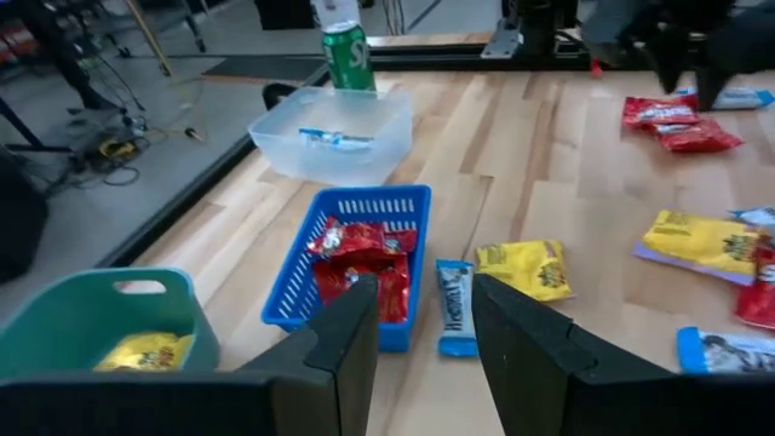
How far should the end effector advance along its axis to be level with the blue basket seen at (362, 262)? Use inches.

roughly 8.2 inches

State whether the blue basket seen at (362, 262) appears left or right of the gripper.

left

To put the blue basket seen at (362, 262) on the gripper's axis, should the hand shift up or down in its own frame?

down

